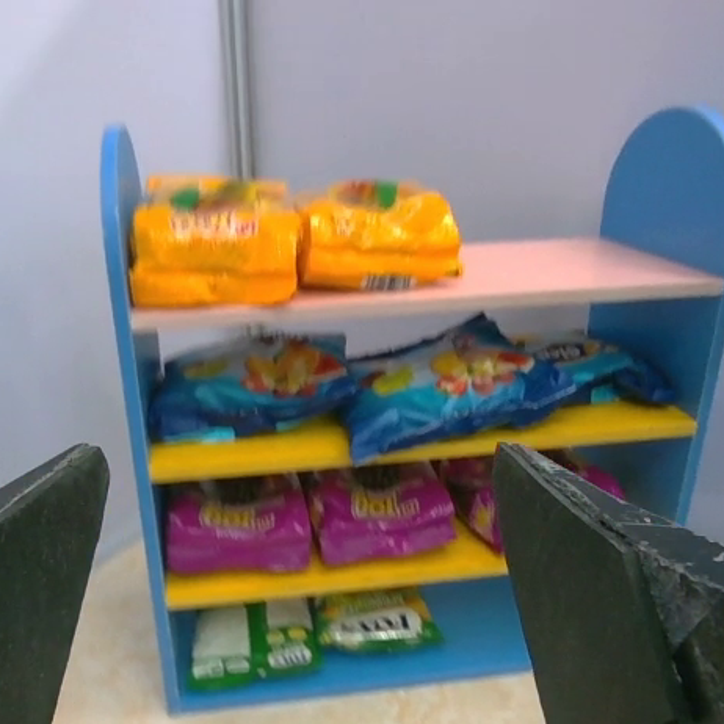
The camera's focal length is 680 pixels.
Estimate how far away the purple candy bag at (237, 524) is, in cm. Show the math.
Actual span ≈ 12.6 cm
Endpoints: (169, 526), (310, 522)
Apparent span = √((310 − 169)² + (526 − 522)²) = 141 px
Depth = focal length × actual span ÷ apparent span = 680 × 12.6 ÷ 141 = 60.8 cm
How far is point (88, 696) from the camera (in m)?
0.686
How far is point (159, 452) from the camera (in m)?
0.579
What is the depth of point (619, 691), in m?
0.091
